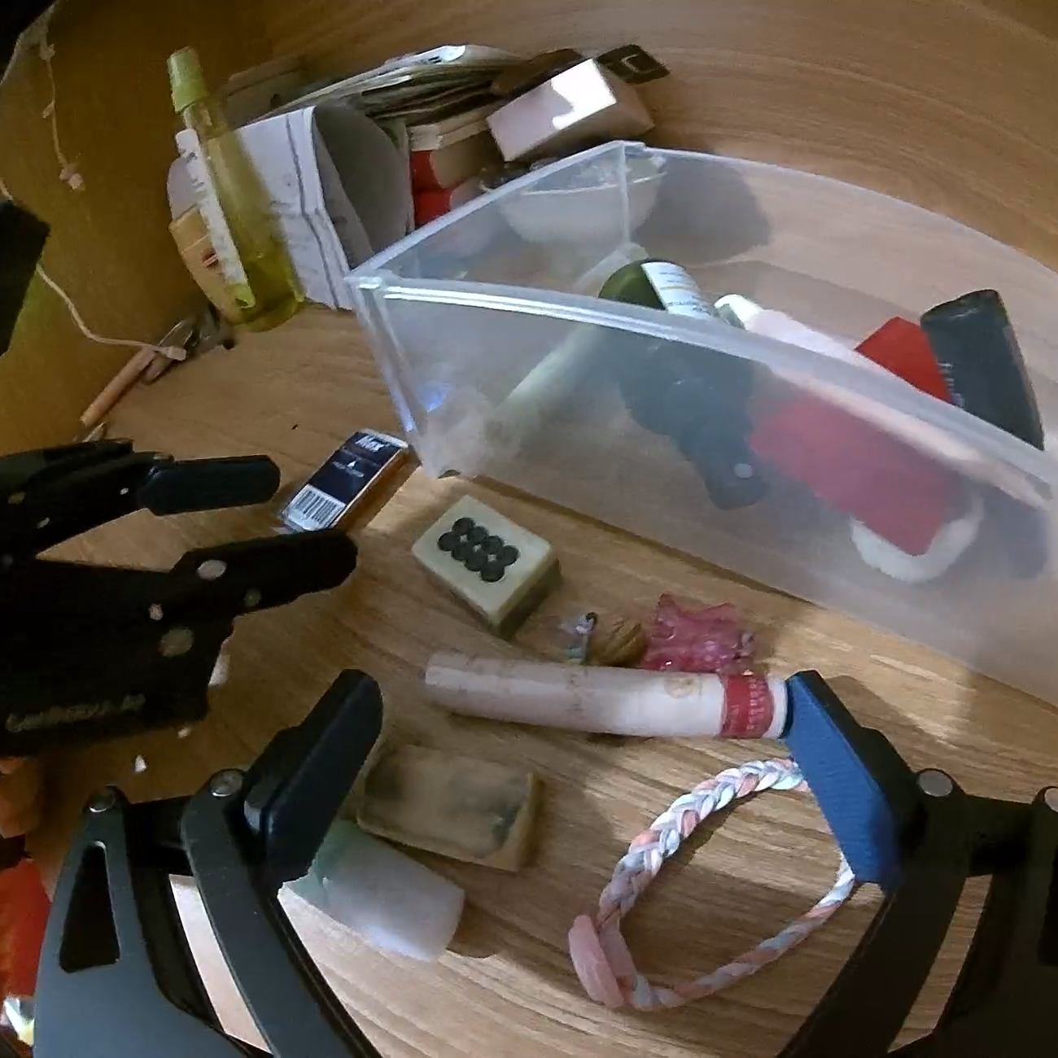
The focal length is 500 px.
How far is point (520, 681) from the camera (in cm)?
10.9
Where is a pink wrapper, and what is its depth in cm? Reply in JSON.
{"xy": [696, 639], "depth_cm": 12.4}
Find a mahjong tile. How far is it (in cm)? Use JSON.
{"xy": [484, 558], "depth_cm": 13.0}
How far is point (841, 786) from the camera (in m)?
0.07
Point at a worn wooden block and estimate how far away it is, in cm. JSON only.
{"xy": [448, 806], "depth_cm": 9.8}
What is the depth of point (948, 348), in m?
0.10
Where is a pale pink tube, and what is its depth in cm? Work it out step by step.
Position in the image: (587, 700)
Opposite edges: (603, 732), (607, 667)
Size in pixels = √((607 − 603)² + (732 − 667)²) = 65 px
Real size ≈ 1.5 cm
Depth = focal length × real size ÷ size in pixels = 500 × 1.5 ÷ 65 = 11.5 cm
